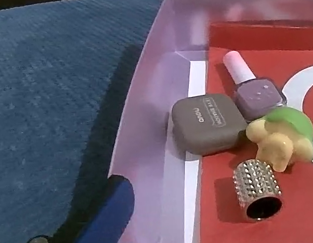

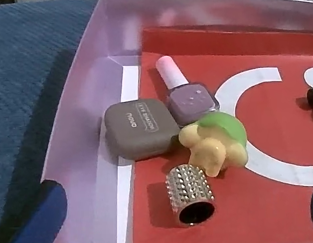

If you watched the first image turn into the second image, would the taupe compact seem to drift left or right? Left.
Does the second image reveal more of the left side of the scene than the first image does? No.
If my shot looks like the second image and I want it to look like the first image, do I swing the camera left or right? Left.
